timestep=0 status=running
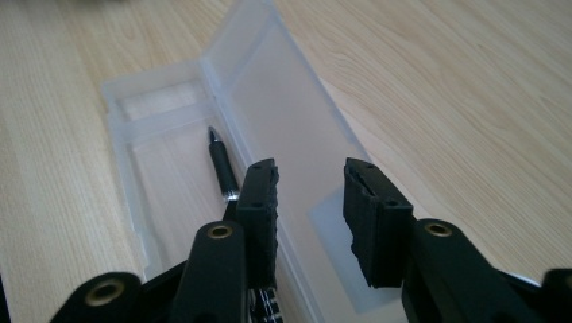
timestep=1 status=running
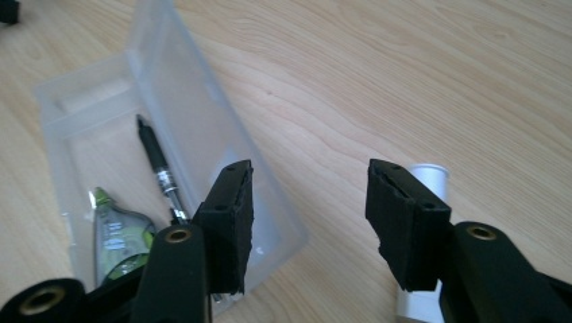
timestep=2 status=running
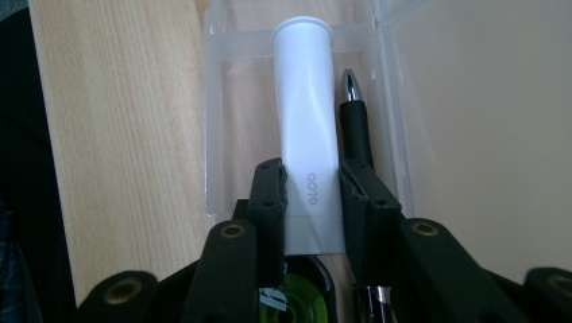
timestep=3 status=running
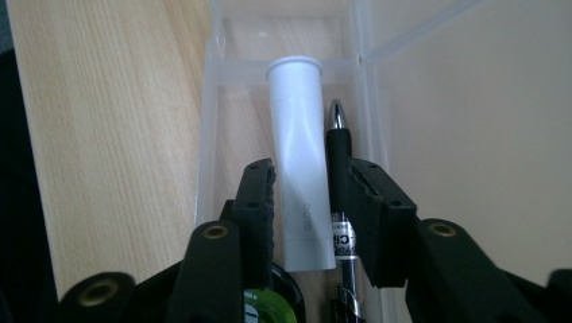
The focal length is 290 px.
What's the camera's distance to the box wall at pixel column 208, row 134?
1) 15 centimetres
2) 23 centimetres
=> 1
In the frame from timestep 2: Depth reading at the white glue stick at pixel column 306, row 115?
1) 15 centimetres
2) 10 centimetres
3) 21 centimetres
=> 2
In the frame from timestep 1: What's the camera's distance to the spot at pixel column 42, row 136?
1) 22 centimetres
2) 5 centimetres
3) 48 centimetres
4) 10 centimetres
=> 1
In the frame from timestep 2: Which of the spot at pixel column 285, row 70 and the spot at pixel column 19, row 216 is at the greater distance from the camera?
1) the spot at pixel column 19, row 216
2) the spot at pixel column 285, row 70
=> 1
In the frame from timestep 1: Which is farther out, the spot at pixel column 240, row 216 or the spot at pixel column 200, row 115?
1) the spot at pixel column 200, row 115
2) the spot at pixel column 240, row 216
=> 1
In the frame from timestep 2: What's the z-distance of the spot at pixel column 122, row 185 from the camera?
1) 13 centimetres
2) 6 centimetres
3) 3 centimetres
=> 1
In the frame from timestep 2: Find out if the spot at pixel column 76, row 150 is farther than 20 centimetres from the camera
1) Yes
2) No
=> 2
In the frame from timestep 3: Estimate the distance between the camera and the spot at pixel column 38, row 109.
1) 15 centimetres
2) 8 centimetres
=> 1
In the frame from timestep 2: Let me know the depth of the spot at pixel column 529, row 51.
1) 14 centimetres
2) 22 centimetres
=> 1
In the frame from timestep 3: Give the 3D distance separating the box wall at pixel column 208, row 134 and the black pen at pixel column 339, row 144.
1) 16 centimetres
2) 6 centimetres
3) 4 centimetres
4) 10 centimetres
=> 2
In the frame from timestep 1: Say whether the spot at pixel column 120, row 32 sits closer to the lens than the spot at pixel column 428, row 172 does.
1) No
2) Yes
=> 1
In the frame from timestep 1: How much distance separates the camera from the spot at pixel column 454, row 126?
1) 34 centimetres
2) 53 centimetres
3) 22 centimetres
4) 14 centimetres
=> 3
